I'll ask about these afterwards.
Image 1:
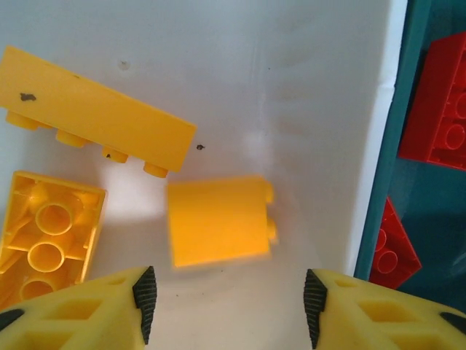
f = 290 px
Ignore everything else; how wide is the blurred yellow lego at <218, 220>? roughly 4.1 centimetres
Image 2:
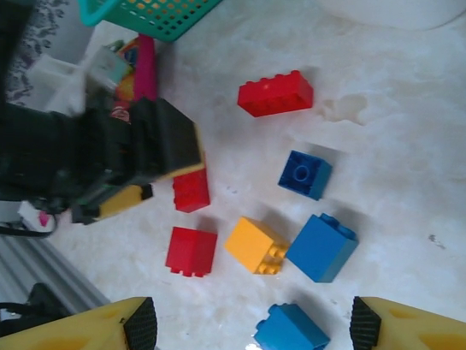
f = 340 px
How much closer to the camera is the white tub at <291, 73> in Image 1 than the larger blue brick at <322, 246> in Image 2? 11.1 centimetres
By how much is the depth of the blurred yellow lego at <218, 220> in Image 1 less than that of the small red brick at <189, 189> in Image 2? 22.7 centimetres
